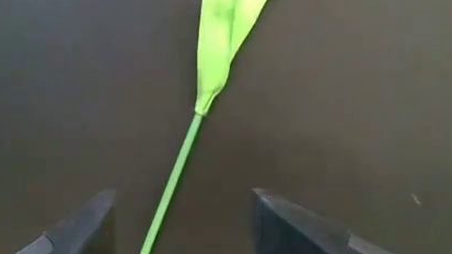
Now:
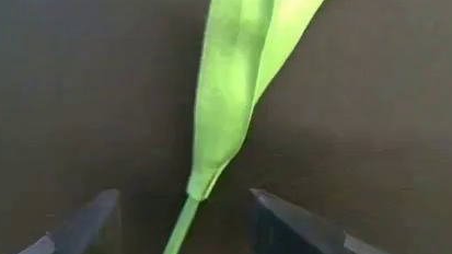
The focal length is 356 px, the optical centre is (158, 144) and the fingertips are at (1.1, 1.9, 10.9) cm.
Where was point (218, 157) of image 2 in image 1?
[212, 86]
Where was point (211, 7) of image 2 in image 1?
out of view
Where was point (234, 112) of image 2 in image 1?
[219, 53]
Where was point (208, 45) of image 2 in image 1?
[202, 18]
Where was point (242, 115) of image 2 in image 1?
[225, 58]
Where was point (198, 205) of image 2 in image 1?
[199, 123]
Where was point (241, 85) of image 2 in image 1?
[223, 39]
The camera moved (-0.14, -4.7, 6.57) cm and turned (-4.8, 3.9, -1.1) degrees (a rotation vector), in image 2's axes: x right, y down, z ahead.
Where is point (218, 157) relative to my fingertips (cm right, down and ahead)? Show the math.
In image 1: (212, 86)
Lens distortion: small
Without the rotation = (212, 86) rotated by (4.8, -3.9, 1.1) degrees = (190, 56)
Disparity in y = 56 - 157 = -101 px
Pixels from centre = 56 - 144 = -88 px
Depth = (focal length * move down - pixels from centre * move ahead) / disparity = (356 * (-4.7) - (-88) * 6.57) / (-101) = (-1673.2 - (-578.16)) / (-101) = -1095.04 / (-101) = 10.8 cm
Right of the camera = (x - centre x) * depth / focal length = (218 - 158) * 10.8 / 356 = 1.8 cm
Down from the camera = (y - centre y) * depth / focal length = (157 - 144) * 10.8 / 356 = 0.4 cm
From the fingertips = (right, down, depth) - fingertips = (1.8, 0.4, 10.8) - (1.1, 1.9, 10.9) = (0.7, -1.5, -0.1) cm
Between the fingers? maybe
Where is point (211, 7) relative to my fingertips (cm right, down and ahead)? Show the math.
In image 1: out of view, so can't triangulate
Depth: about 9.3 cm
Right of the camera = (x - centre x) * depth / focal length = (211 - 158) * 9.3 / 356 = 1.4 cm
Down from the camera = (y - centre y) * depth / focal length = (7 - 144) * 9.3 / 356 = -3.6 cm
From the fingertips = (right, down, depth) - fingertips = (1.4, -3.6, 9.3) - (1.1, 1.9, 10.9) = (0.3, -5.5, -1.6) cm
Between the fingers? no
